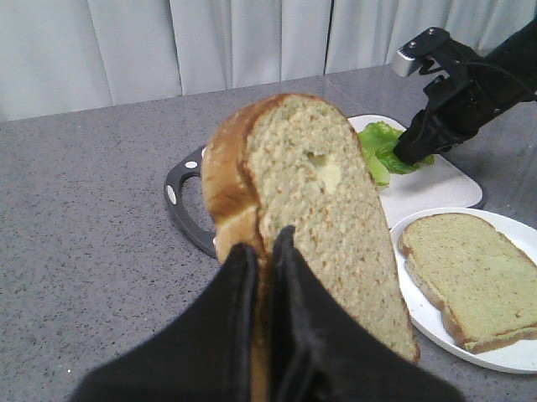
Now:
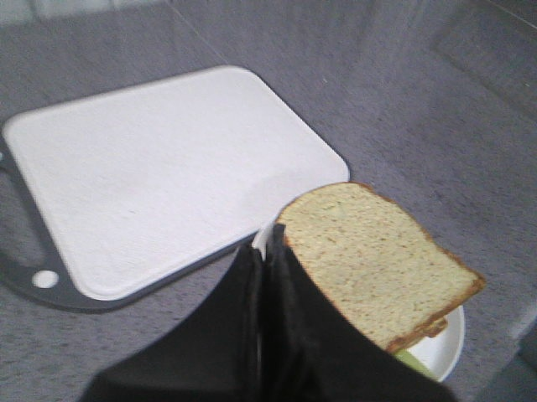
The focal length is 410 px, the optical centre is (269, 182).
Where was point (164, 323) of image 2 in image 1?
hidden
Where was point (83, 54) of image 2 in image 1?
hidden
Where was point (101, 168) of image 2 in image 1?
hidden
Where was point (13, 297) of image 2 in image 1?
[198, 252]
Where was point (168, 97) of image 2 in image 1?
hidden
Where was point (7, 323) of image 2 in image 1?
[193, 267]
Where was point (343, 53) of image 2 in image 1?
hidden
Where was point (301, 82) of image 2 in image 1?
hidden
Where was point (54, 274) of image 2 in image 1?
hidden
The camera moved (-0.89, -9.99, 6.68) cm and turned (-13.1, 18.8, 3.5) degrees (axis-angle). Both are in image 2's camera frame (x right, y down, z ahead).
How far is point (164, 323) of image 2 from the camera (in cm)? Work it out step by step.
Same point in image 1: hidden, so can't triangulate
Depth by eye: about 32.1 cm
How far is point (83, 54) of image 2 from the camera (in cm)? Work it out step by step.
Same point in image 1: hidden, so can't triangulate
Depth by eye: about 54.0 cm
